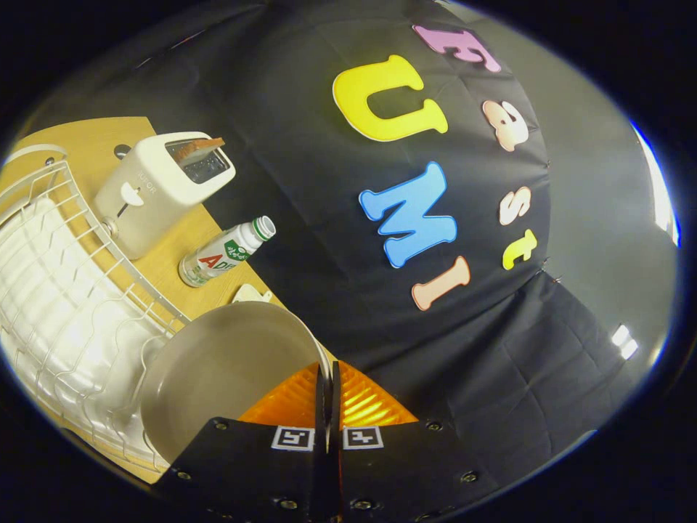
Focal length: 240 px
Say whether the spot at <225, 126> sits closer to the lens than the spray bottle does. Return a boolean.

I can't answer that: there isn't a spray bottle in the photo.

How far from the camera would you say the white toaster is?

18.5 centimeters

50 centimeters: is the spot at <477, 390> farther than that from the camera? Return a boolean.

true

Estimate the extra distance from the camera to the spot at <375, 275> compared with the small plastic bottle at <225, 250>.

50.4 centimeters

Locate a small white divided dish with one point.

This photo doesn't show any small white divided dish.

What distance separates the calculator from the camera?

This photo doesn't show any calculator.

